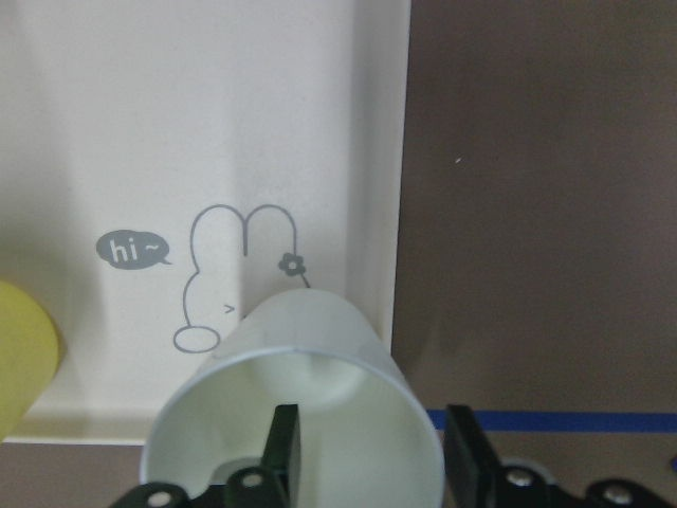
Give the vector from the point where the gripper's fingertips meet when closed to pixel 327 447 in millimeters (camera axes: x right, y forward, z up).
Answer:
(-18, 26, -15)

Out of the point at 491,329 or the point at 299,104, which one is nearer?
the point at 299,104

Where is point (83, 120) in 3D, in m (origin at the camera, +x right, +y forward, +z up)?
(-0.096, 0.183, 0.051)

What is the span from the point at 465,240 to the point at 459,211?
0.49 inches

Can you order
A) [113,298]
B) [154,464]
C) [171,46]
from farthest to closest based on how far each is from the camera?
1. [113,298]
2. [171,46]
3. [154,464]

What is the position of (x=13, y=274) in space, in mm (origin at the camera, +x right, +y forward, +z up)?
(-131, 196, -7)

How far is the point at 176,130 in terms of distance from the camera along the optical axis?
0.18 metres

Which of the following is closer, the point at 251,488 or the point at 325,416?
the point at 251,488

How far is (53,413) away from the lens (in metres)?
0.21

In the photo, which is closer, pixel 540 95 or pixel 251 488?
pixel 251 488

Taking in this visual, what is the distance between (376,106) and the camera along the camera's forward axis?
183 mm

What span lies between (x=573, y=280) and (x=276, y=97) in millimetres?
141

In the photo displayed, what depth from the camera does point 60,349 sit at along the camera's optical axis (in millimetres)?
204

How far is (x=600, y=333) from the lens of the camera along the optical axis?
0.21 metres

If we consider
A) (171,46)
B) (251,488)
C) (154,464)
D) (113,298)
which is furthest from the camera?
(113,298)

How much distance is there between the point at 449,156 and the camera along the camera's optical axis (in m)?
0.19

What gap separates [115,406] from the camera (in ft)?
0.69

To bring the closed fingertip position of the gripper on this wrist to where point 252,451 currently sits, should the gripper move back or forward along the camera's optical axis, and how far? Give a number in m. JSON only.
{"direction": "forward", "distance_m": 0.020}

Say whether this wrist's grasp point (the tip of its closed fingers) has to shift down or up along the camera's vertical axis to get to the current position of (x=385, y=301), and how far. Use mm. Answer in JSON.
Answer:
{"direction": "up", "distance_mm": 39}

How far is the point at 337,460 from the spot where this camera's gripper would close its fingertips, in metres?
0.03

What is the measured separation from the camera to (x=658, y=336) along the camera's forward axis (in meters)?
0.21

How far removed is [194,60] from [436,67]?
8.9 centimetres

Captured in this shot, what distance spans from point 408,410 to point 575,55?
14.3 cm

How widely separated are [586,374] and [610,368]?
0.036 feet

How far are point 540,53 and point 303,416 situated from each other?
173mm

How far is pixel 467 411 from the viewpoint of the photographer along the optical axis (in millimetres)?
151

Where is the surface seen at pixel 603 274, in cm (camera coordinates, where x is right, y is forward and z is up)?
(10.9, 20.4, -0.8)
